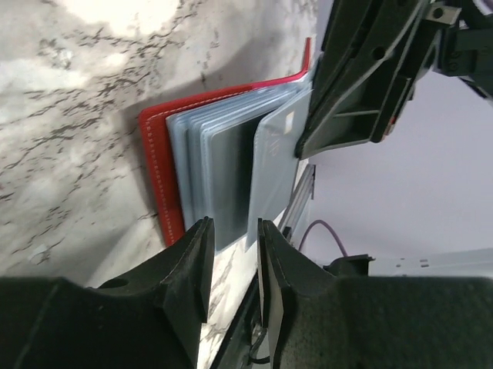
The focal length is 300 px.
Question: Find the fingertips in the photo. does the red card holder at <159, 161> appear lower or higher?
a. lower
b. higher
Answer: b.

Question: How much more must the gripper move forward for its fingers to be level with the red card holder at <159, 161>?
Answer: 2.1 cm.

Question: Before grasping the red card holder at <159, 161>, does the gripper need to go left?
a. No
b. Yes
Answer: b.

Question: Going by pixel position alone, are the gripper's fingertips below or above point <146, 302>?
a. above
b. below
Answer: a.

